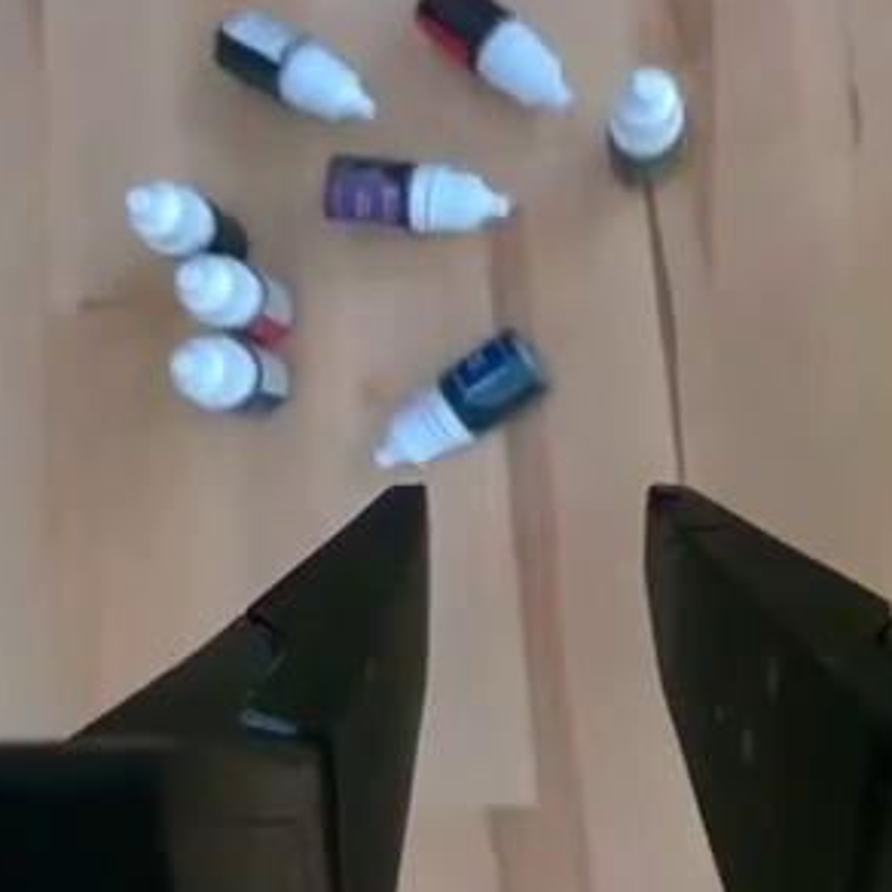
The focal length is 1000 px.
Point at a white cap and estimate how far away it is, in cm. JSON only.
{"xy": [646, 117], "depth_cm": 22.5}
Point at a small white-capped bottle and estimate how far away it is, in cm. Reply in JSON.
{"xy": [273, 56], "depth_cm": 26.8}
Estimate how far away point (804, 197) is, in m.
0.26
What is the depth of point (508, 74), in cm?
26.0
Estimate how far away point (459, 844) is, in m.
0.25
